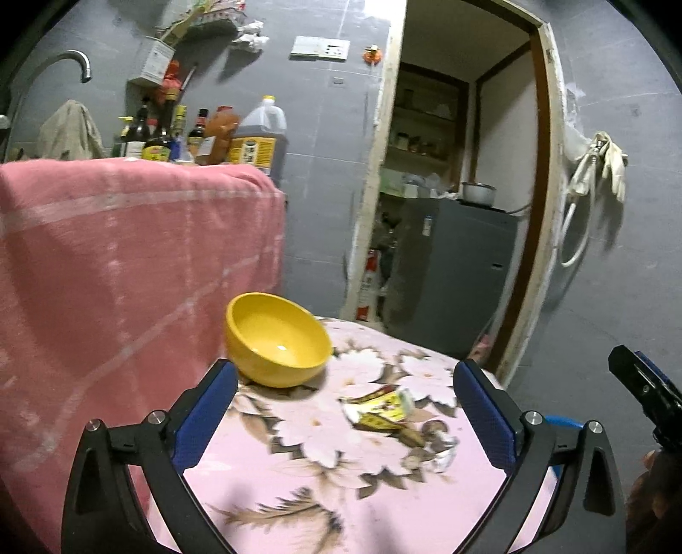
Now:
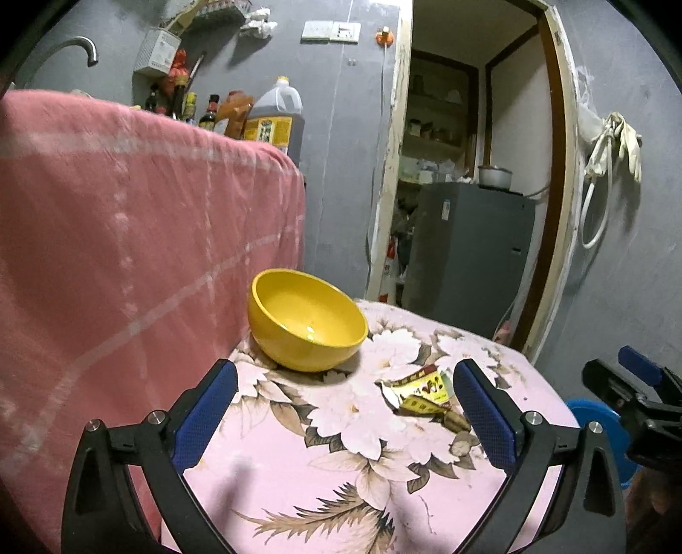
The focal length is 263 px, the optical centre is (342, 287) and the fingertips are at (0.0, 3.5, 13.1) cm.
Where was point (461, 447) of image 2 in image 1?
[412, 461]
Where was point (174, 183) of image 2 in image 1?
[156, 226]
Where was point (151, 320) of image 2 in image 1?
[141, 344]
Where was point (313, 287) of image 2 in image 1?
[285, 309]
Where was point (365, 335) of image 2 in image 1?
[329, 356]
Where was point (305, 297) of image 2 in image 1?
[277, 318]
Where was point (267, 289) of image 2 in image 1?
[242, 310]
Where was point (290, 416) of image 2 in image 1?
[258, 426]
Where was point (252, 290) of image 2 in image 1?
[228, 313]
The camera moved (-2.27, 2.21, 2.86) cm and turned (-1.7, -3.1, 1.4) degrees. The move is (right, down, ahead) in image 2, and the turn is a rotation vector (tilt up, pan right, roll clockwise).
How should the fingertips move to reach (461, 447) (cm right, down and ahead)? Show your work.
In image 1: (412, 461)
Lens distortion: too large to triangulate
Depth ≈ 20.5 cm
Right of the camera ≈ 11.8 cm
Down from the camera ≈ 15.9 cm
Offset = (right, down, depth) - fingertips = (11.8, 15.9, 20.5) - (0.0, 3.5, 13.1) = (11.8, 12.4, 7.4) cm
Between the fingers? no
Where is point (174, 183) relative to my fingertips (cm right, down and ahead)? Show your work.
In image 1: (156, 226)
Lens distortion: too large to triangulate
Depth ≈ 14.1 cm
Right of the camera ≈ -11.4 cm
Down from the camera ≈ -7.1 cm
Offset = (right, down, depth) - fingertips = (-11.4, -7.1, 14.1) - (0.0, 3.5, 13.1) = (-11.4, -10.6, 1.0) cm
Between the fingers? no
